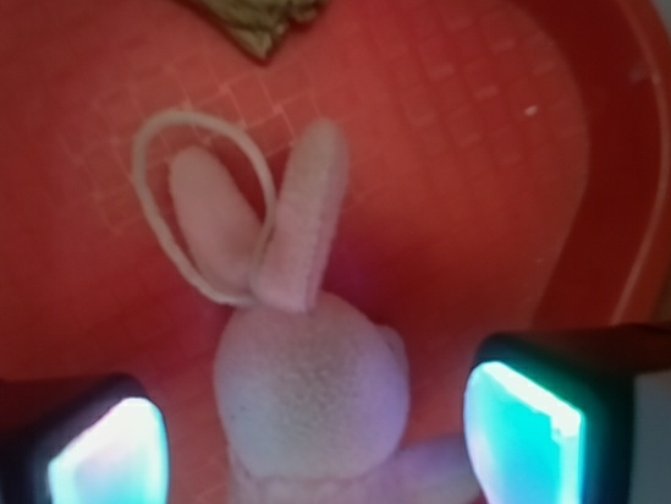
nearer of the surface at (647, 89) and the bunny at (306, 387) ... The bunny at (306, 387)
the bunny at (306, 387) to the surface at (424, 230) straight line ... 4.9 centimetres
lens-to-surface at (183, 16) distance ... 7.8 centimetres
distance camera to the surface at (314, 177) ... 6.0 centimetres
